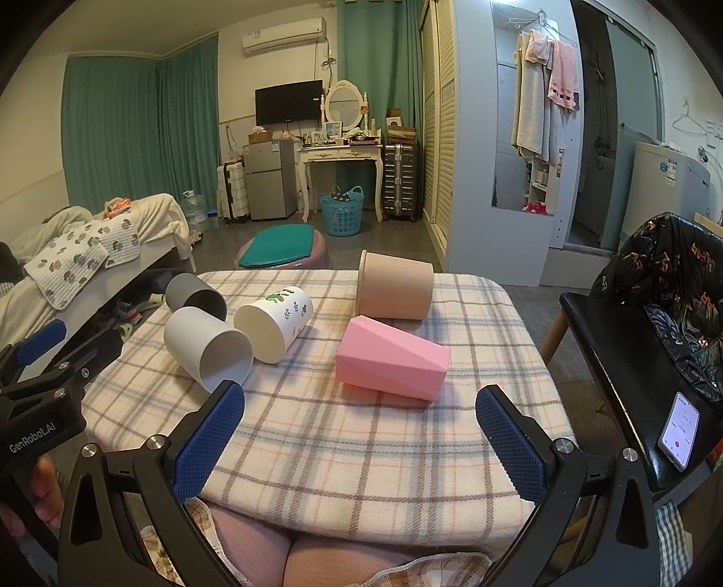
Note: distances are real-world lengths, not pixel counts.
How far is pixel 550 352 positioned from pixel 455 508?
1.907 ft

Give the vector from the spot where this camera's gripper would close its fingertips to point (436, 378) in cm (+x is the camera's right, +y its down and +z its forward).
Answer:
(6.2, 2.7, 9.7)

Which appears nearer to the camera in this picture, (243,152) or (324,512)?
(324,512)

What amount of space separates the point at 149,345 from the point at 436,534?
422 millimetres

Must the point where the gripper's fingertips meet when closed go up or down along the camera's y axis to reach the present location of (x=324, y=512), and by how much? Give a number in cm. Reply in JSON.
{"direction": "down", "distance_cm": 11.8}

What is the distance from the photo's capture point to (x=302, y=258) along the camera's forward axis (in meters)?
0.66

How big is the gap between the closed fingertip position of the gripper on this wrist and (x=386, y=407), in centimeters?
13.7

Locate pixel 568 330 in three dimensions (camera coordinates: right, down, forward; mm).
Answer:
(1022, 133, 1097)

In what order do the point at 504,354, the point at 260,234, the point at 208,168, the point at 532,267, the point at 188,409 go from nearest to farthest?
1. the point at 188,409
2. the point at 504,354
3. the point at 260,234
4. the point at 532,267
5. the point at 208,168

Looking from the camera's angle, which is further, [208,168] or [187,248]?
[208,168]

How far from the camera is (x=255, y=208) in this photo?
259.5 centimetres

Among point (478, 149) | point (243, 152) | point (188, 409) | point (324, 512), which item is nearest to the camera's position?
point (324, 512)

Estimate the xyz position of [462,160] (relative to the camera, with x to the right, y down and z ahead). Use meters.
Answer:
(0.474, -0.679, 1.132)

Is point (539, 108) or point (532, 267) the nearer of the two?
point (539, 108)

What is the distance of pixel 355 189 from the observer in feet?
7.19

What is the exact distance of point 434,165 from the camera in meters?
1.85

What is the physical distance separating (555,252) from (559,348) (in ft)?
2.10

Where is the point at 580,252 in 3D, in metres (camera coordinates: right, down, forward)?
(1.345, -0.314, 1.300)

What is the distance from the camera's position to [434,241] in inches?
73.23

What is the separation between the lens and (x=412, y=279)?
320 mm

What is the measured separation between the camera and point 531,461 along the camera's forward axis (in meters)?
0.06

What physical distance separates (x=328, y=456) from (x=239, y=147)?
331.1 centimetres

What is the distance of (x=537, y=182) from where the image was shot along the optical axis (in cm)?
114.9

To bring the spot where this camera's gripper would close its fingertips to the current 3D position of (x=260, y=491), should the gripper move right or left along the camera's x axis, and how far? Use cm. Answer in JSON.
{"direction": "left", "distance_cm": 8.2}

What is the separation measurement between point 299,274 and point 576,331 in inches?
21.85

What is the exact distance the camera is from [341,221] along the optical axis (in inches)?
81.06

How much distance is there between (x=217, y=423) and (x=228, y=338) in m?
0.20
